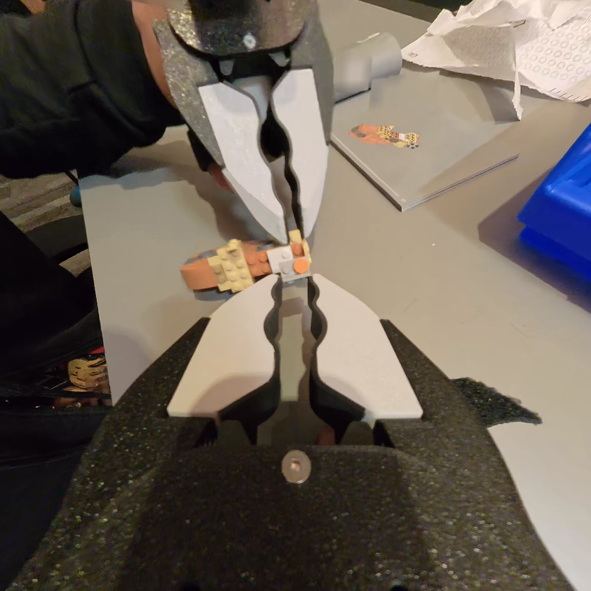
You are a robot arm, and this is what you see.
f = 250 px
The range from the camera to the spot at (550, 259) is 18 cm.
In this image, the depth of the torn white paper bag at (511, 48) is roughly 26 cm.
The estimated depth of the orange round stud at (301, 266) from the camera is 14 cm.
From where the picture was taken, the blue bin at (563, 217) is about 14 cm away.
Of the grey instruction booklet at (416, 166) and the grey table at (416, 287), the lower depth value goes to the grey table.
